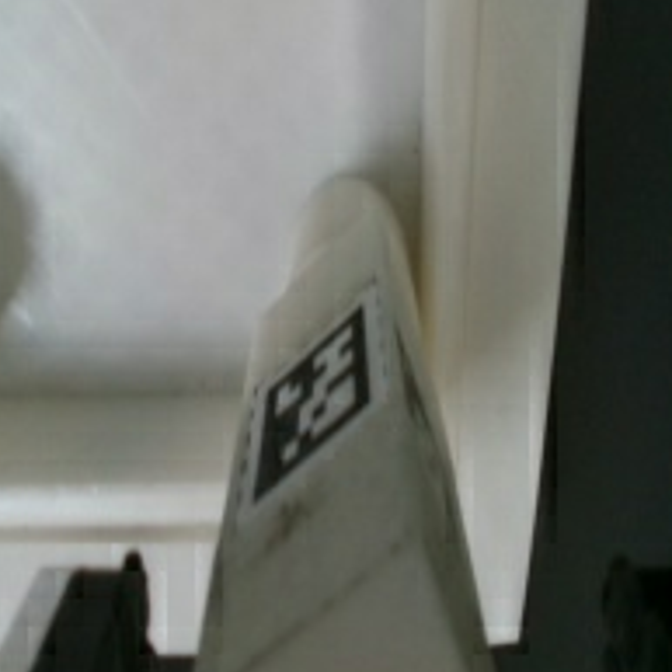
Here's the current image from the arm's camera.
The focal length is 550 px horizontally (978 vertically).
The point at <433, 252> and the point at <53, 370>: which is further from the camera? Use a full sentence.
Between the point at <433, 252> and the point at <53, 370>, the one lying at greater depth is the point at <53, 370>.

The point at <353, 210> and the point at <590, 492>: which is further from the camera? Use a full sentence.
Between the point at <353, 210> and the point at <590, 492>, the one lying at greater depth is the point at <590, 492>.

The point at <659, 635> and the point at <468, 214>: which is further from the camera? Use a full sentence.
Between the point at <659, 635> and the point at <468, 214>, the one lying at greater depth is the point at <468, 214>.

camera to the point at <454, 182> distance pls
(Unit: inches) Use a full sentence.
The distance between the lens and the point at <454, 182> is 4.6 inches.

